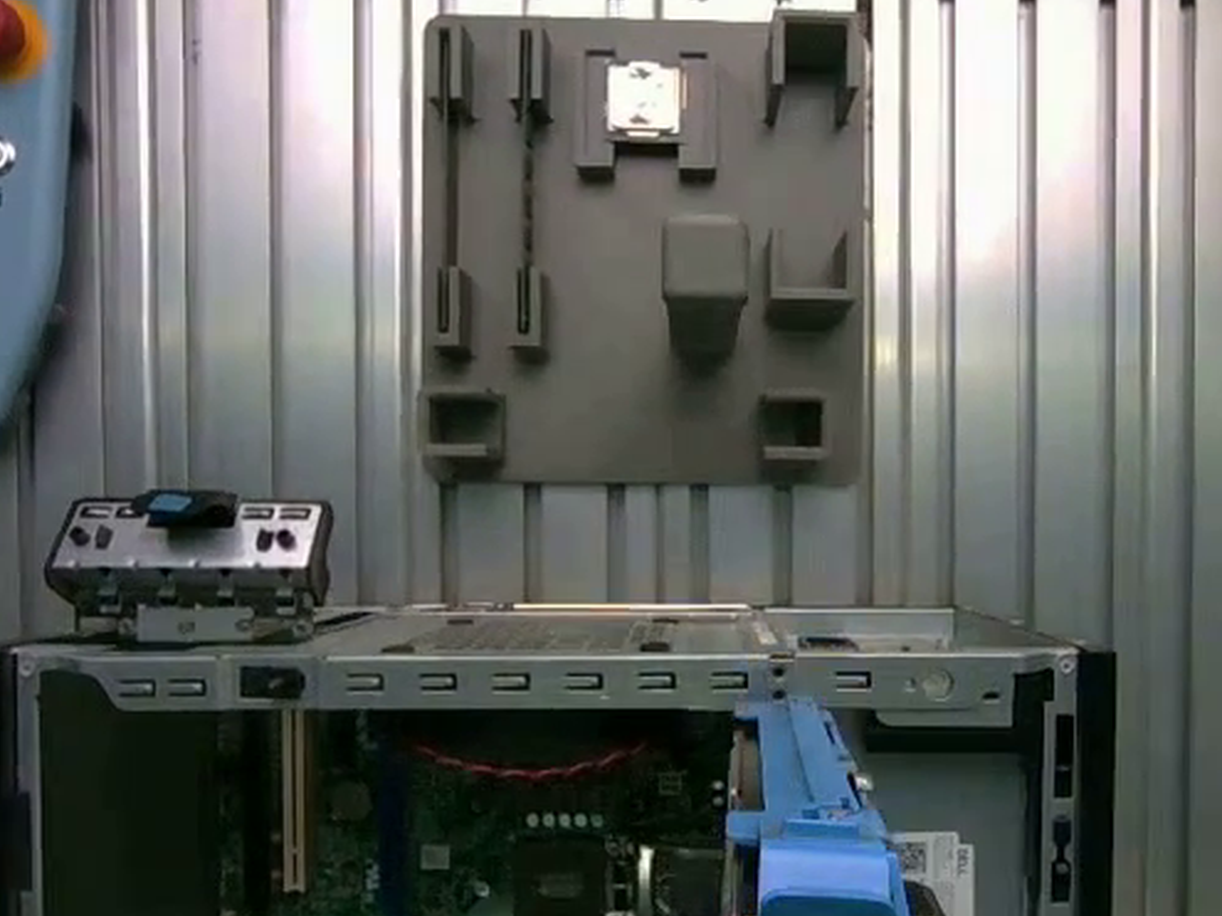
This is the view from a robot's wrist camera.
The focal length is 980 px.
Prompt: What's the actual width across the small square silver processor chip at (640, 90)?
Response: 34 millimetres

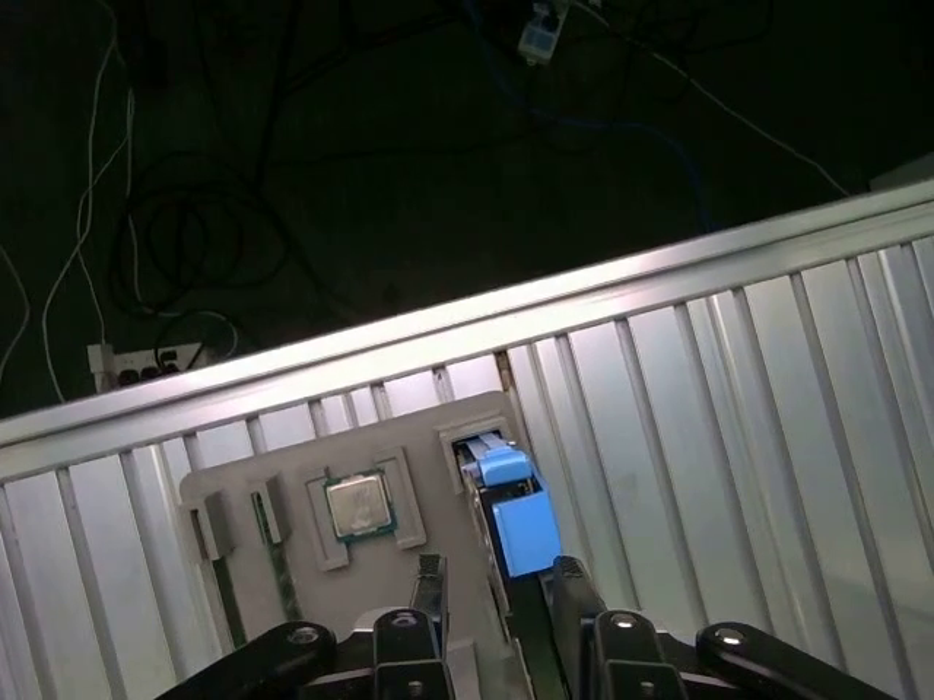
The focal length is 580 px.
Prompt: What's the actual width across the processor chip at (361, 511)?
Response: 33 millimetres

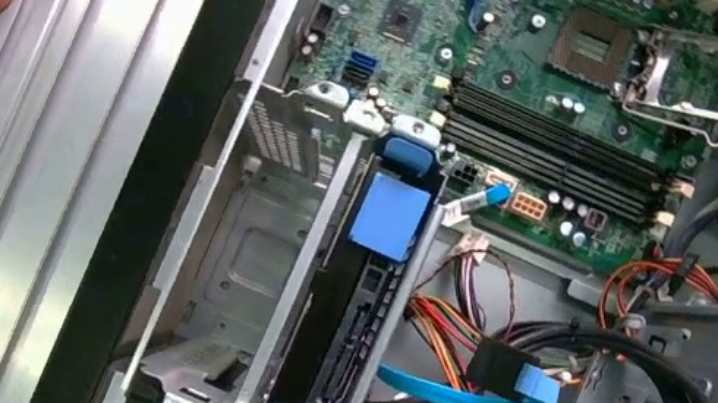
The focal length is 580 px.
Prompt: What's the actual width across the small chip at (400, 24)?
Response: 21 millimetres

